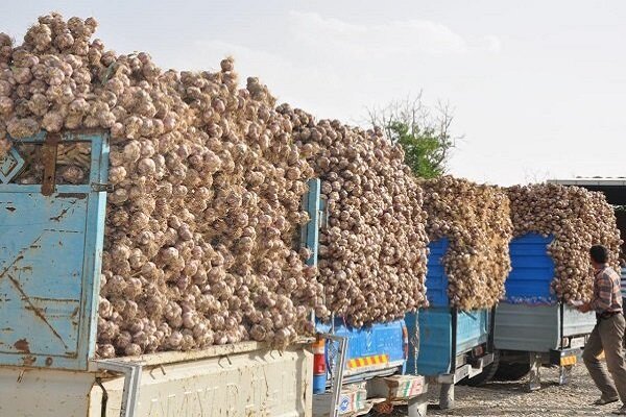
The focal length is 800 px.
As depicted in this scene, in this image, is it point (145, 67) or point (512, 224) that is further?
point (512, 224)

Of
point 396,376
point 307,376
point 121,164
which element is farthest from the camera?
point 396,376

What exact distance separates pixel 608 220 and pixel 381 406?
697cm

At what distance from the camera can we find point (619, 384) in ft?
32.0

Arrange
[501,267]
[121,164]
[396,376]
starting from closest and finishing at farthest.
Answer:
[121,164]
[396,376]
[501,267]

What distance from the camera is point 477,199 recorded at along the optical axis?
32.4ft

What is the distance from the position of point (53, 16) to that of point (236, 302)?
1983 mm

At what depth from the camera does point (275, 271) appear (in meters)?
5.39

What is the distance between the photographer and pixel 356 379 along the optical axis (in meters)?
6.72

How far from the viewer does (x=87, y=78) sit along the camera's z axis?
13.2 ft

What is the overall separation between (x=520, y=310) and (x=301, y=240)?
616 centimetres

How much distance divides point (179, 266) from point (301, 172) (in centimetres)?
158

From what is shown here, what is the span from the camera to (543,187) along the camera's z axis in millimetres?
11789

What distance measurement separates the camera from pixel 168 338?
14.1 ft

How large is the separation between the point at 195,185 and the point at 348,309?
7.80 ft

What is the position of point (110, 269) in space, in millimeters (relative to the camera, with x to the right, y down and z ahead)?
(-1007, 303, 3963)

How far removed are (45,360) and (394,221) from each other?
4181 millimetres

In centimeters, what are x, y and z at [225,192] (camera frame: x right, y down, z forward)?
(-53, -10, 484)

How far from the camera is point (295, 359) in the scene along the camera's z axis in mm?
5469

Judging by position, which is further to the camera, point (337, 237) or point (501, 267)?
point (501, 267)

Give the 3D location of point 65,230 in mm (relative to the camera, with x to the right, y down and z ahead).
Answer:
(-1168, 106, 3766)

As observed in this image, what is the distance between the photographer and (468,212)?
30.7 feet

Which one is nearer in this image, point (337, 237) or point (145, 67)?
point (145, 67)
